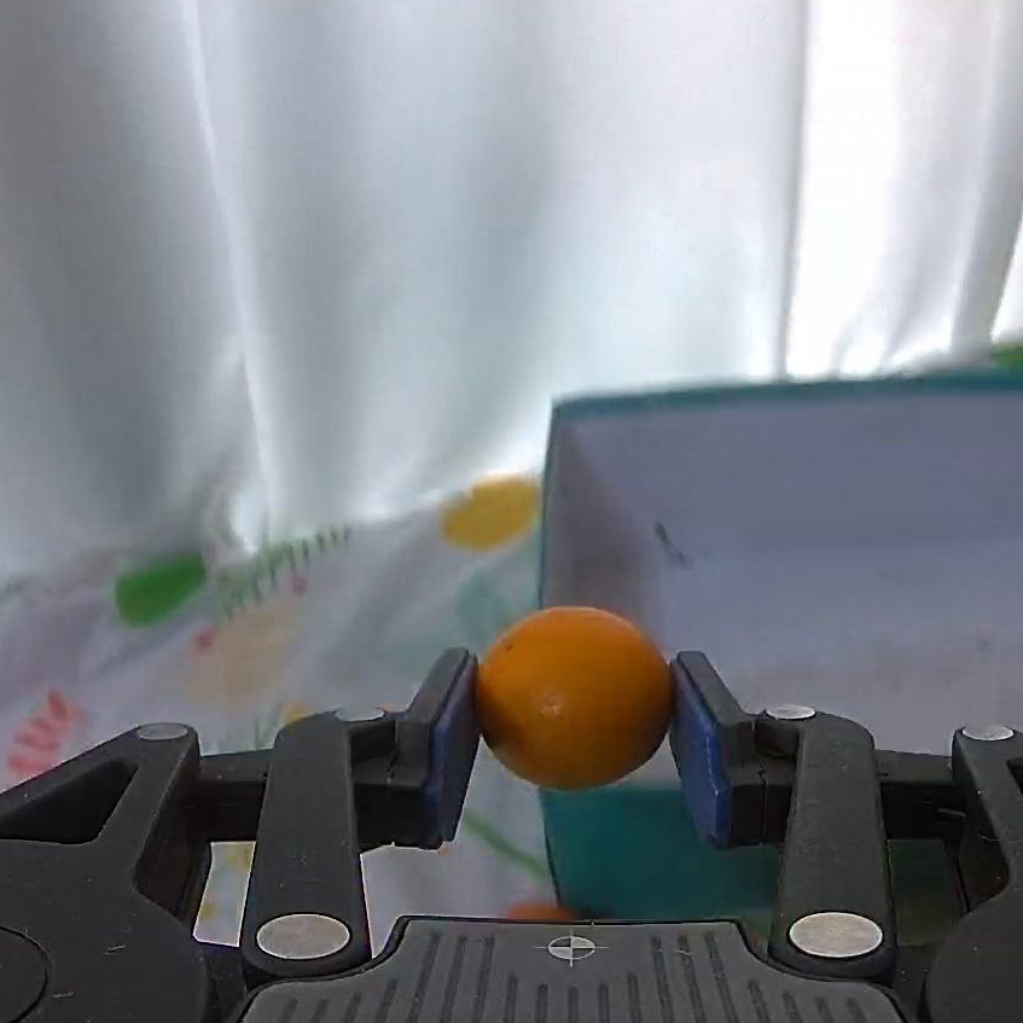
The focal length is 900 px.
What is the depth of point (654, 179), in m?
0.45
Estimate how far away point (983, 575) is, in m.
0.44
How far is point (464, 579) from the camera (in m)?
0.48
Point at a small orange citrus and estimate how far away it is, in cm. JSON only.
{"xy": [575, 691], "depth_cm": 12.8}
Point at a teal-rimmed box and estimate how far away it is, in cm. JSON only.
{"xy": [943, 483], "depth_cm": 44.0}
